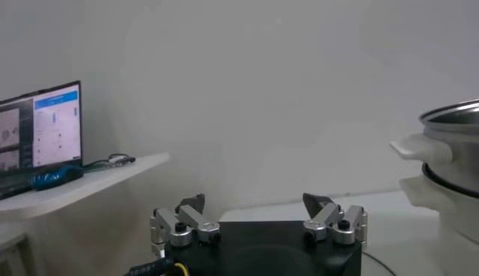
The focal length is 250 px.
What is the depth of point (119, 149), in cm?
82.4
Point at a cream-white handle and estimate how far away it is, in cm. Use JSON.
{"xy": [418, 148], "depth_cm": 28.4}
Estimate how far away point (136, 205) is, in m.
0.84
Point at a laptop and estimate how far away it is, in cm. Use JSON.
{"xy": [40, 115], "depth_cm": 74.5}
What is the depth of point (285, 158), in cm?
69.8
